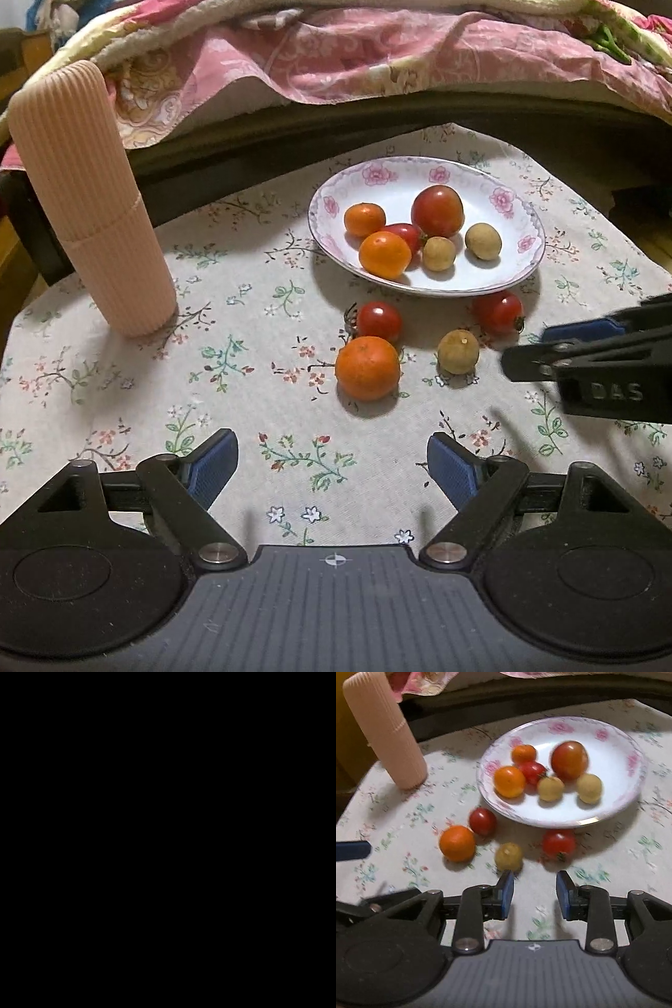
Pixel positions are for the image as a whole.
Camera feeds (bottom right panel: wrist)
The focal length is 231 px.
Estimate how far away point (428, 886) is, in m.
0.208
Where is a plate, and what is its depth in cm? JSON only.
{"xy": [618, 805], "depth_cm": 19.3}
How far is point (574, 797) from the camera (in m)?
0.238
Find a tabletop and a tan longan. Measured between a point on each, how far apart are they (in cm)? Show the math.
Tabletop: pixel (670, 855), depth ≈ 18.5 cm
Tan longan: pixel (508, 856), depth ≈ 19.3 cm
Difference across the image ≈ 14.8 cm
Depth difference = 19.3 − 18.5 = 0.8 cm
Total distance = √(difference across the image² + depth difference²) = √(14.8² + 0.8²) = 14.8 cm
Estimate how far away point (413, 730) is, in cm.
35.8
